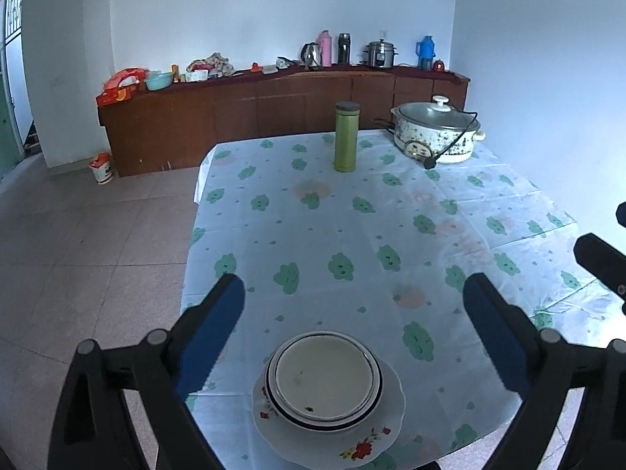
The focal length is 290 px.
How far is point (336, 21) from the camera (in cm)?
234.5
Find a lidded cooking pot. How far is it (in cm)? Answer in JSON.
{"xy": [438, 132], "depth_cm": 79.2}
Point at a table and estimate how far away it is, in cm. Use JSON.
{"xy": [314, 242], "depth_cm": 55.2}
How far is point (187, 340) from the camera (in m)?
0.069
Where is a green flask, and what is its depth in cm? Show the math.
Position in the image: (345, 137)
Opposite edges: (345, 172), (348, 101)
Span in the image = √((348 − 345)² + (172 − 101)²) = 71 px
Physical span ≈ 19.4 cm
Distance = focal length × physical span ÷ span in the image = 290 × 19.4 ÷ 71 = 79.2 cm
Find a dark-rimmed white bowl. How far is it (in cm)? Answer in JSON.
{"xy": [324, 378], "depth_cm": 28.0}
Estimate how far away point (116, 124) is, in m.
1.907
